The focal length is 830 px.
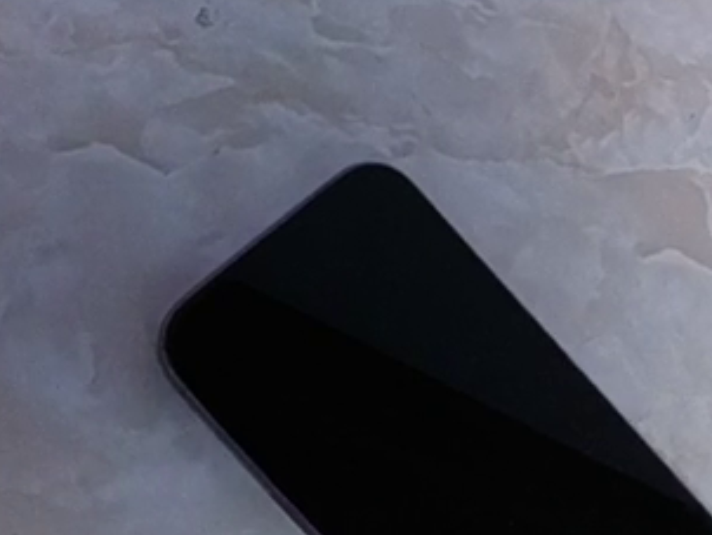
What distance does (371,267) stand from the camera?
0.599ft

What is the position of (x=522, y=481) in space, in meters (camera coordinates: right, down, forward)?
(0.036, 0.048, 0.179)

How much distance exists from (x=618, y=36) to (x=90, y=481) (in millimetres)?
187

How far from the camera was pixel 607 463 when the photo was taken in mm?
186

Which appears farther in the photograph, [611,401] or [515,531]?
[611,401]

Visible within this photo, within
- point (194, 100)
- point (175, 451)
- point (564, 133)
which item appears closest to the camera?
point (175, 451)

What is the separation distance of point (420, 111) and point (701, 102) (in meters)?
0.094

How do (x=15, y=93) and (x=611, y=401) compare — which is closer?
(x=15, y=93)

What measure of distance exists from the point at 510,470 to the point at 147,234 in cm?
9.5

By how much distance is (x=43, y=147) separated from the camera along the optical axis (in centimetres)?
17.6

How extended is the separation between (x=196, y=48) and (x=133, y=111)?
0.023m

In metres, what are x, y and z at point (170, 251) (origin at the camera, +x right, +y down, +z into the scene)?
(-0.040, -0.003, 0.179)

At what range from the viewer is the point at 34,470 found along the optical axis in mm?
159

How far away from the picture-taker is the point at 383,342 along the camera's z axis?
179 millimetres

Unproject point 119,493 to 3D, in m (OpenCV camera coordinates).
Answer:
(-0.049, 0.047, 0.163)

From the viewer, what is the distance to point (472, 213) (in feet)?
0.664

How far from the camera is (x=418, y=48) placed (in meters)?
0.211

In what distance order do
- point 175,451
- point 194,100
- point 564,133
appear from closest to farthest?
point 175,451, point 194,100, point 564,133

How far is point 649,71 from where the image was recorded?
0.762 ft

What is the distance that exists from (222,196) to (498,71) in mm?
83

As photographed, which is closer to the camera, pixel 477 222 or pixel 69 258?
pixel 69 258

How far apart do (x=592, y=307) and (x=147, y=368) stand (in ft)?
0.359

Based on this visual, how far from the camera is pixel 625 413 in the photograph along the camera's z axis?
20.0 cm
